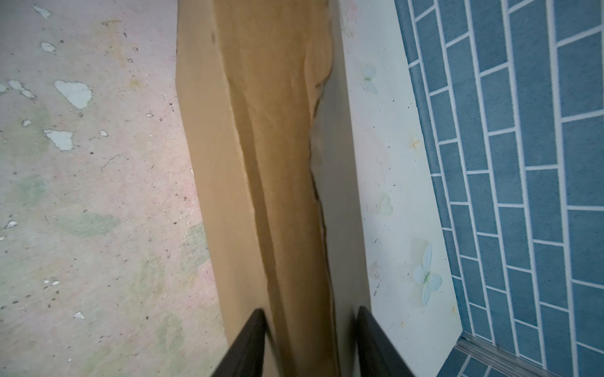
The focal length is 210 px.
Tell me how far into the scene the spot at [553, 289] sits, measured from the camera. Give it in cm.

~37.7 centimeters

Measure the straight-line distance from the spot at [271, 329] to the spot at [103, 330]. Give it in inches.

~7.4 inches

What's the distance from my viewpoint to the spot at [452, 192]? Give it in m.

~0.453 meters

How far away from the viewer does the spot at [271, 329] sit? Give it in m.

~0.081 meters

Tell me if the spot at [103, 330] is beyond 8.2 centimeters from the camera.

Yes

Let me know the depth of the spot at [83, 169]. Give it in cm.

~16.8 centimeters

